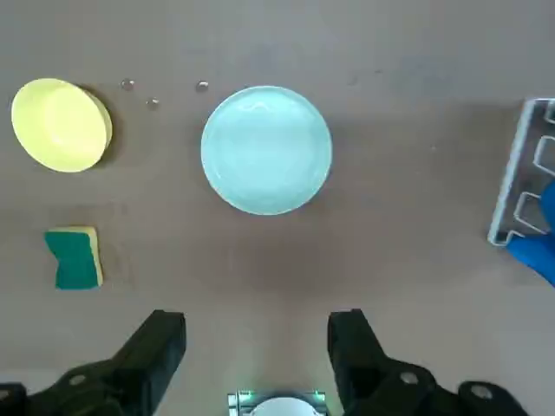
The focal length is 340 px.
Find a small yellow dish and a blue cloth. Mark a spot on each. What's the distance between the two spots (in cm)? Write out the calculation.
Small yellow dish: at (62, 125), depth ≈ 46.7 cm
Blue cloth: at (534, 250), depth ≈ 46.9 cm
Difference in the image plane ≈ 68.8 cm
Depth difference = 46.9 - 46.7 = 0.2 cm
Straight-line distance = √(difference in the image plane² + depth difference²) = √(68.8² + 0.2²) = 68.8 cm
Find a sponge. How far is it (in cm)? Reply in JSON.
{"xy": [74, 244], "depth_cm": 52.3}
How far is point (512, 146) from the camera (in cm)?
49.1
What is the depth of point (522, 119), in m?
0.476
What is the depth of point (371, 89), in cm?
46.0
